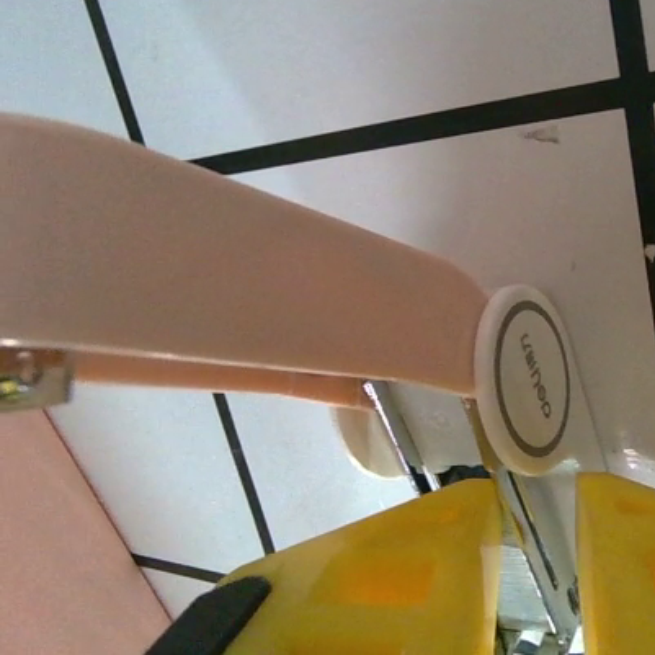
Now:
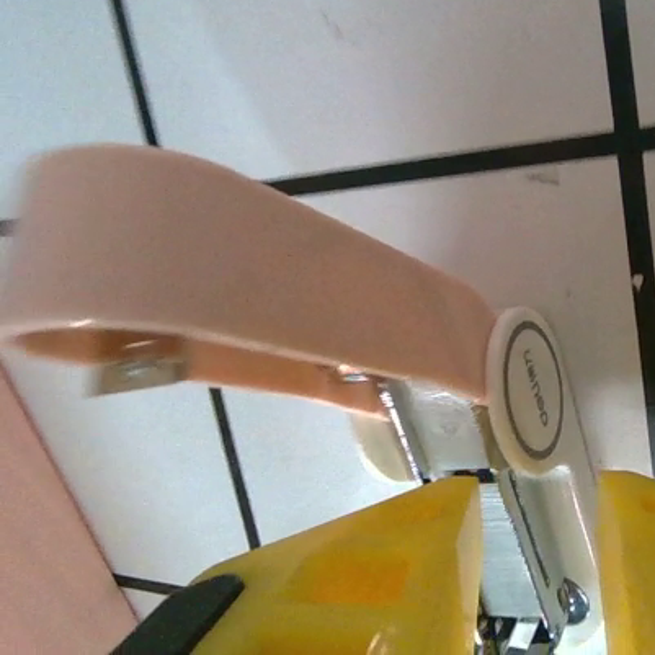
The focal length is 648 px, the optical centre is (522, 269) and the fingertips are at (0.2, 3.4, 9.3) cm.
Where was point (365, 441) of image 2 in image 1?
[348, 435]
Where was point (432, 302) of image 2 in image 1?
[409, 290]
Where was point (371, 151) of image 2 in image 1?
[351, 112]
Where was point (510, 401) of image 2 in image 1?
[503, 392]
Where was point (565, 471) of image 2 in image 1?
[575, 465]
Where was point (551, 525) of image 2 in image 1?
[561, 524]
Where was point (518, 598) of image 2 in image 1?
[523, 599]
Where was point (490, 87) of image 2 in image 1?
[478, 33]
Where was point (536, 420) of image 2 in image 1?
[536, 412]
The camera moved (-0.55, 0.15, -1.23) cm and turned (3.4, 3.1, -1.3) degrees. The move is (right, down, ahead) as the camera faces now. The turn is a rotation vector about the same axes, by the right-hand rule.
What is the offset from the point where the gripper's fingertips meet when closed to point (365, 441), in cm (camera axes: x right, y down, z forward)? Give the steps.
Match in image 1: (348, 435)
Lens distortion: small
Without the rotation = (348, 435) rotated by (-3.4, -3.1, 1.3) degrees = (302, 475)
Disparity in x = 302 - 365 = -63 px
Pixels from centre = 302 - 522 = -220 px
Depth = (focal length × move right - pixels from centre × move ahead) / disparity = (648 × (-0.55) - (-220) × (-1.23)) / (-63) = (-356.4 - 270.6) / (-63) = -627 / (-63) = 10.0 cm
Right of the camera = (x - centre x) × depth / focal length = (365 - 522) × 10.0 / 648 = -2.4 cm
Down from the camera = (y - centre y) × depth / focal length = (441 - 269) × 10.0 / 648 = 2.7 cm
Offset = (right, down, depth) - fingertips = (-2.4, 2.7, 10.0) - (0.2, 3.4, 9.3) = (-2.6, -0.7, 0.7) cm
Between the fingers? maybe
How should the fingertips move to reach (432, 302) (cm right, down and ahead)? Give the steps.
Match in image 1: (409, 290)
Lens distortion: small
Without the rotation = (409, 290) rotated by (-3.4, -3.1, 1.3) degrees = (371, 326)
Disparity in x = 371 - 432 = -61 px
Pixels from centre = 371 - 522 = -151 px
Depth = (focal length × move right - pixels from centre × move ahead) / disparity = (648 × (-0.55) - (-151) × (-1.23)) / (-61) = (-356.4 - 185.73) / (-61) = -542.13 / (-61) = 8.9 cm
Right of the camera = (x - centre x) × depth / focal length = (432 - 522) × 8.9 / 648 = -1.2 cm
Down from the camera = (y - centre y) × depth / focal length = (302 - 269) × 8.9 / 648 = 0.5 cm
Offset = (right, down, depth) - fingertips = (-1.2, 0.5, 8.9) - (0.2, 3.4, 9.3) = (-1.4, -2.9, -0.4) cm
Between the fingers? no
